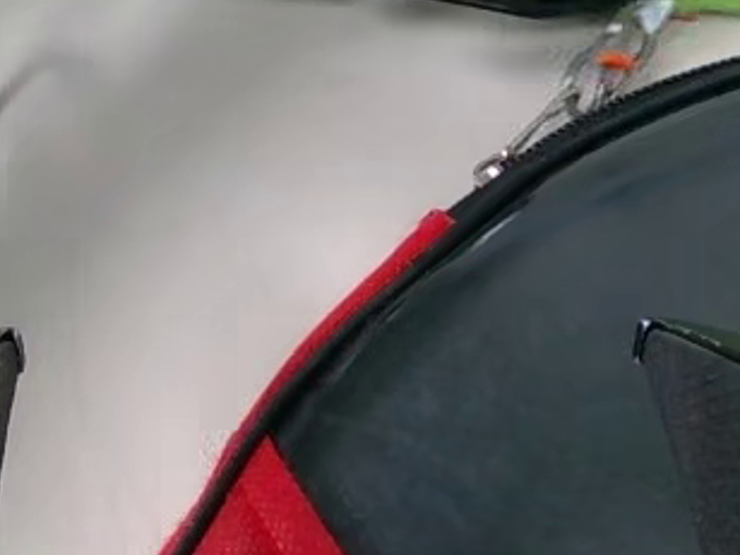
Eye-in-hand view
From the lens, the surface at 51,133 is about 0.258 metres away.
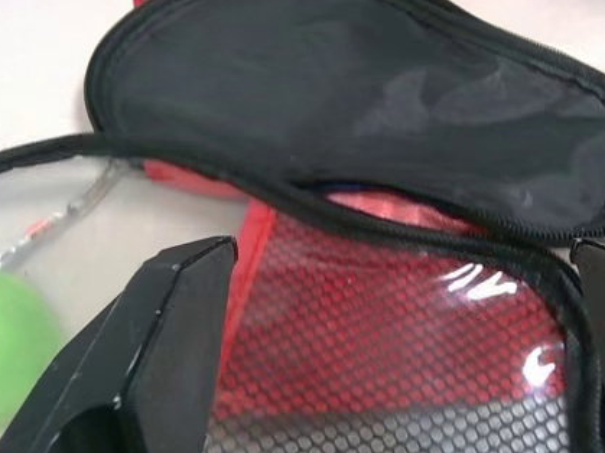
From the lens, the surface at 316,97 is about 0.244 metres away.
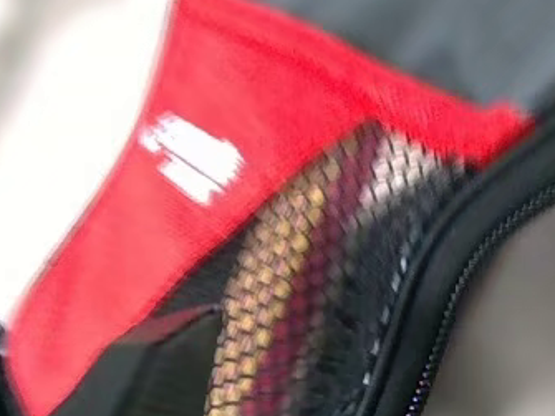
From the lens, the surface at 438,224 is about 0.118 metres away.
